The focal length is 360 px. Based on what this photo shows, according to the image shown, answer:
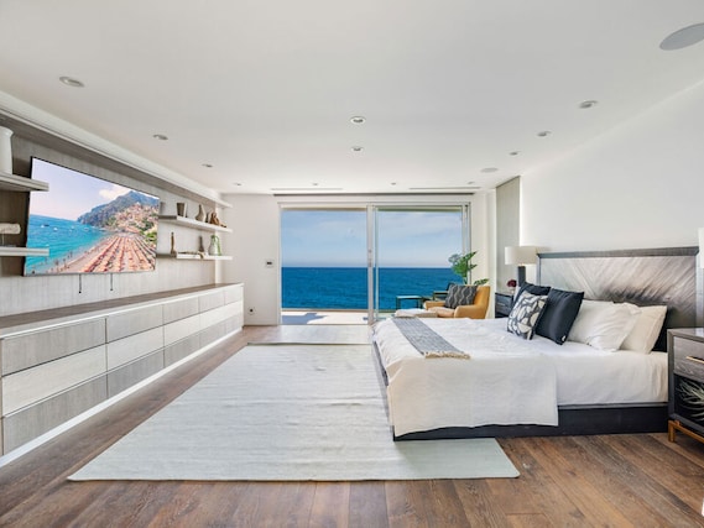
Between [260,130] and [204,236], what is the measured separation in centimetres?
317

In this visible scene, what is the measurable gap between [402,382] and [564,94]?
2.47 metres

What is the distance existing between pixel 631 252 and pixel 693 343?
3.93 feet

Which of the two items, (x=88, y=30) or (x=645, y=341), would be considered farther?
(x=645, y=341)

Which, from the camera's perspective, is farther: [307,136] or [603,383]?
[307,136]

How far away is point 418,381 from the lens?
2.35 metres

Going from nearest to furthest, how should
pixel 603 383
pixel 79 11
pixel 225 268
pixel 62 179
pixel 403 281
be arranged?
pixel 79 11
pixel 603 383
pixel 62 179
pixel 225 268
pixel 403 281

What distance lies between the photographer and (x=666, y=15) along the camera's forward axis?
5.80ft

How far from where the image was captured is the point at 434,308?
542 centimetres

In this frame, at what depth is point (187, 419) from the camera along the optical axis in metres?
2.75

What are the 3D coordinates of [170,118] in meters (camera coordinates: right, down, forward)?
(-1.58, -1.28, 3.18)

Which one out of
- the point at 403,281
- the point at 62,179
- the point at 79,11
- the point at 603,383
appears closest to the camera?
the point at 79,11

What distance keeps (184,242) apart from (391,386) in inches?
169

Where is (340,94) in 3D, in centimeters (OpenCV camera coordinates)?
(-8, -128, 269)

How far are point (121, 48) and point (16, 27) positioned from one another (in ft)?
1.55

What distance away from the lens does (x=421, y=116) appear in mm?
3083

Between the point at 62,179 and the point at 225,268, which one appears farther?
the point at 225,268

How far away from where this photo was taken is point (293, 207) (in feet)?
22.5

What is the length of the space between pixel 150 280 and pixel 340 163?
2.78 meters

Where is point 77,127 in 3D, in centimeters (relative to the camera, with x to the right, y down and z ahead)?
(-255, -127, 343)

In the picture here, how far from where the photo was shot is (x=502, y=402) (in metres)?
2.36

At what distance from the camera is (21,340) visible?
7.58 feet

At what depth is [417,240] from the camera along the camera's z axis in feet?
27.3
